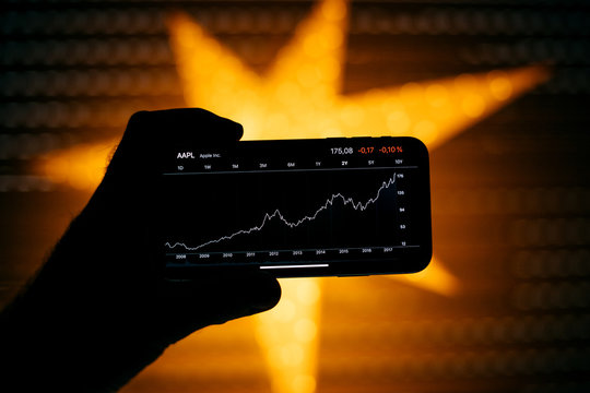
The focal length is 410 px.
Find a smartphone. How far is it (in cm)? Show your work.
Location: (297, 209)
Edges: (162, 211), (428, 204)
Size in the image = √((428 − 162)² + (211 − 204)²) = 266 px
Actual size ≈ 14.0 cm
Depth = focal length × actual size ÷ size in the image = 410 × 14.0 ÷ 266 = 21.6 cm
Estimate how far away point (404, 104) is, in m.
0.292
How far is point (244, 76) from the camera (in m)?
0.289
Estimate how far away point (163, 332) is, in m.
0.205
